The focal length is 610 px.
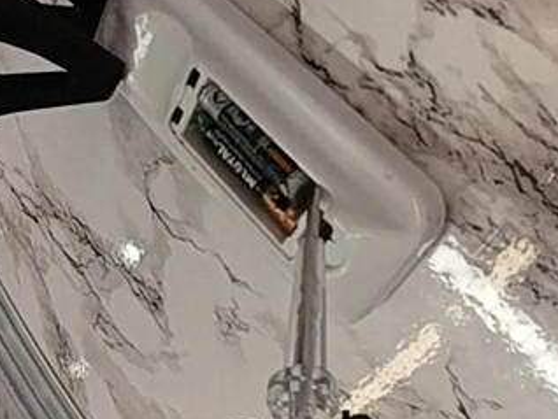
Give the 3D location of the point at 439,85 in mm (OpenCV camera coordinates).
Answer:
(40, -30, 143)

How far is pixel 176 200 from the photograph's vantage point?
21.4 cm

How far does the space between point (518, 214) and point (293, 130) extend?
5.9 centimetres

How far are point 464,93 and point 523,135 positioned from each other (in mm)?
18

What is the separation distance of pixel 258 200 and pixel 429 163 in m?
0.046

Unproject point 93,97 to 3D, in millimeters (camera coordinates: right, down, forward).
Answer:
(-58, -34, 181)

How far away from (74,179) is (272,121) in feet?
0.449

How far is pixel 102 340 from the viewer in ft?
0.891

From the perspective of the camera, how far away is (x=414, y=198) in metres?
0.139

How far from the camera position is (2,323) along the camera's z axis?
13.89 inches

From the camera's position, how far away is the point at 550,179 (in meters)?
0.131

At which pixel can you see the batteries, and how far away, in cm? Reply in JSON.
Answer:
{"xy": [244, 162], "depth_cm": 16.3}

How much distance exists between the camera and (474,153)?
0.463 ft

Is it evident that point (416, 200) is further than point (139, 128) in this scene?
No

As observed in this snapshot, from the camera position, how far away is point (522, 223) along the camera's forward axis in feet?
0.452

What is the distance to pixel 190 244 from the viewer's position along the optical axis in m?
0.215

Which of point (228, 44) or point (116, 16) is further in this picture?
point (116, 16)

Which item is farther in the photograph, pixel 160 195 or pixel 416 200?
pixel 160 195
